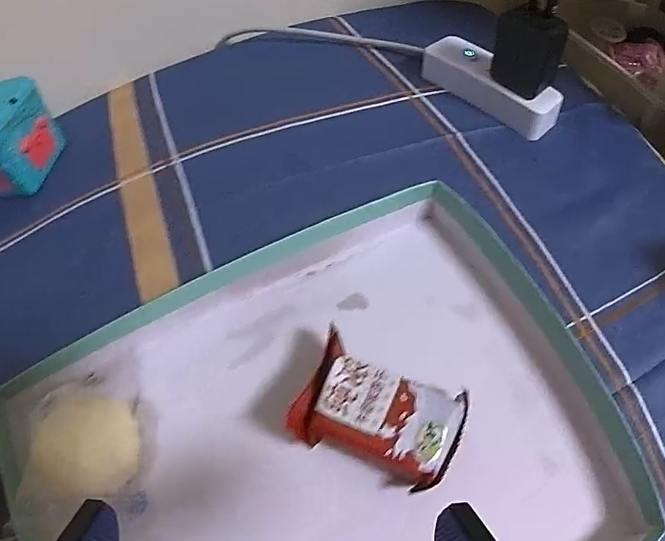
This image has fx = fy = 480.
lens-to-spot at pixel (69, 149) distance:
372 millimeters
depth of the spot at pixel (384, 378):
214 millimeters
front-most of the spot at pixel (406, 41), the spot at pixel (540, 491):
the spot at pixel (540, 491)
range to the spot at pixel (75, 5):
341 millimeters
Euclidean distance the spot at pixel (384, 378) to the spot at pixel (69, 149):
342 millimeters
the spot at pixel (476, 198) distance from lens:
311 millimeters
